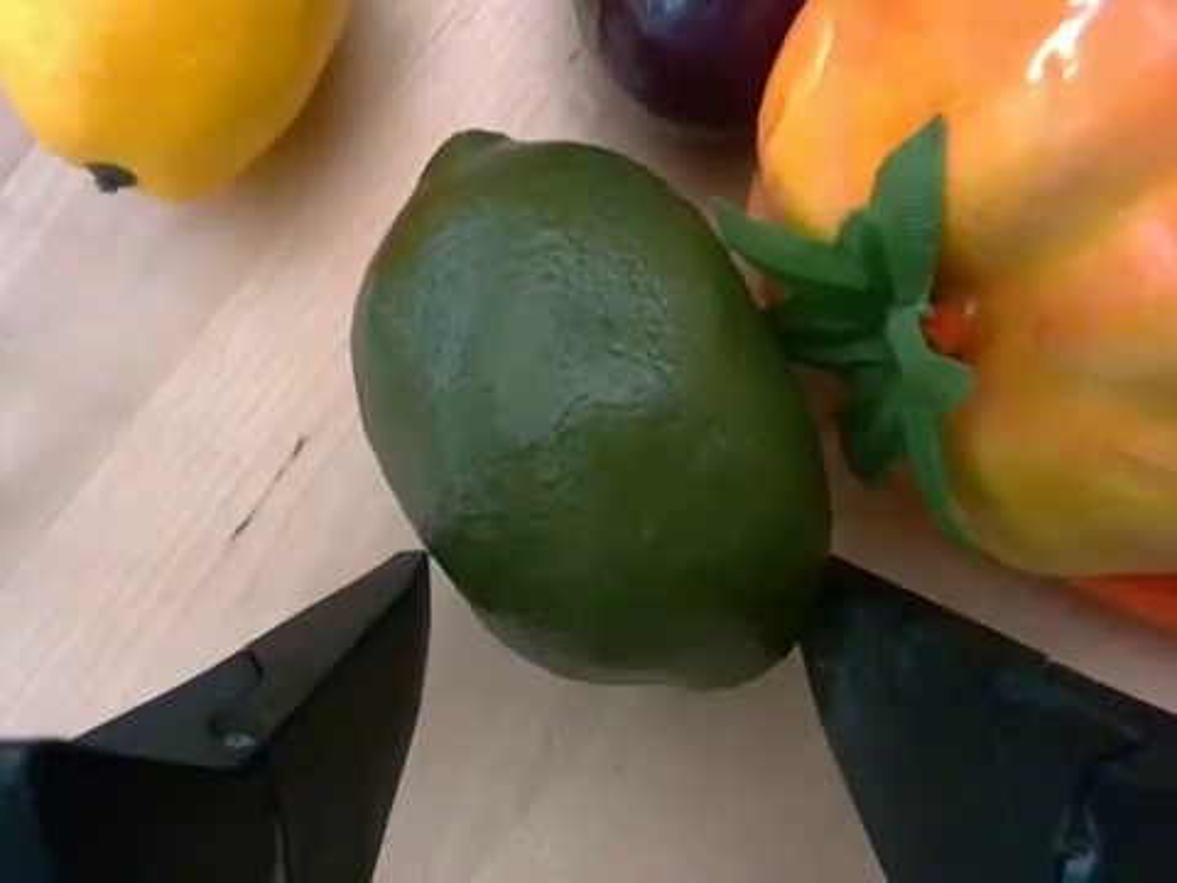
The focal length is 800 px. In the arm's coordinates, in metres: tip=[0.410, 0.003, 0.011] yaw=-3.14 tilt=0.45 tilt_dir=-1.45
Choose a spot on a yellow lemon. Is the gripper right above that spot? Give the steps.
Yellow lemon: at (155, 82)
Where the gripper would land: (590, 588)
Gap right in the image ≈ -0.053 m
Gap up in the image ≈ 0.064 m
Image right, in the arm's axes = (cos(yaw), sin(yaw)) = (cos(-3.14), sin(-3.14)) = (-1.000, -0.002)
Image up, in the arm's axes = (-sin(yaw), cos(yaw)) = (0.002, -1.000)
Move = gap right × image right + gap up × image up = -0.053 × (-1.000, -0.002) + 0.064 × (0.002, -1.000) = (0.053, -0.064) m
Target = tip + move = (0.410, 0.003) + (0.053, -0.064) = (0.463, -0.061) m
Distance to move = √(0.053² + (-0.064)²) = 0.083 m
Lined up (within 0.02 m)? 0.083 ≥ 0.02, so no
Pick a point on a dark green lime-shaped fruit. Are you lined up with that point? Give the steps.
Dark green lime-shaped fruit: at (589, 415)
Where the gripper would land: (590, 588)
Gap right in the image ≈ -0.001 m
Gap up in the image ≈ 0.020 m
Image right, in the arm's axes = (cos(yaw), sin(yaw)) = (cos(-3.14), sin(-3.14)) = (-1.000, -0.002)
Image up, in the arm's axes = (-sin(yaw), cos(yaw)) = (0.002, -1.000)
Move = gap right × image right + gap up × image up = -0.001 × (-1.000, -0.002) + 0.020 × (0.002, -1.000) = (0.001, -0.020) m
Target = tip + move = (0.410, 0.003) + (0.001, -0.020) = (0.411, -0.017) m
Distance to move = √(0.001² + (-0.020)²) = 0.02002 m
Lined up (within 0.02 m)? 0.02002 ≥ 0.02, so no
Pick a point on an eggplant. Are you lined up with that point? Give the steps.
Eggplant: at (695, 57)
Where the gripper would land: (590, 588)
Gap right in the image ≈ 0.014 m
Gap up in the image ≈ 0.070 m
Image right, in the arm's axes = (cos(yaw), sin(yaw)) = (cos(-3.14), sin(-3.14)) = (-1.000, -0.002)
Image up, in the arm's axes = (-sin(yaw), cos(yaw)) = (0.002, -1.000)
Move = gap right × image right + gap up × image up = 0.014 × (-1.000, -0.002) + 0.070 × (0.002, -1.000) = (-0.014, -0.070) m
Target = tip + move = (0.410, 0.003) + (-0.014, -0.070) = (0.396, -0.067) m
Distance to move = √((-0.014)² + (-0.070)²) = 0.071 m
Lined up (within 0.02 m)? 0.071 ≥ 0.02, so no
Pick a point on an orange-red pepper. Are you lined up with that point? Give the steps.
Orange-red pepper: at (1062, 273)
Where the gripper would land: (590, 588)
Gap right in the image ≈ 0.040 m
Gap up in the image ≈ 0.030 m
Image right, in the arm's axes = (cos(yaw), sin(yaw)) = (cos(-3.14), sin(-3.14)) = (-1.000, -0.002)
Image up, in the arm's axes = (-sin(yaw), cos(yaw)) = (0.002, -1.000)
Move = gap right × image right + gap up × image up = 0.040 × (-1.000, -0.002) + 0.030 × (0.002, -1.000) = (-0.040, -0.030) m
Target = tip + move = (0.410, 0.003) + (-0.040, -0.030) = (0.370, -0.027) m
Distance to move = √((-0.040)² + (-0.030)²) = 0.050 m
Lined up (within 0.02 m)? 0.050 ≥ 0.02, so no
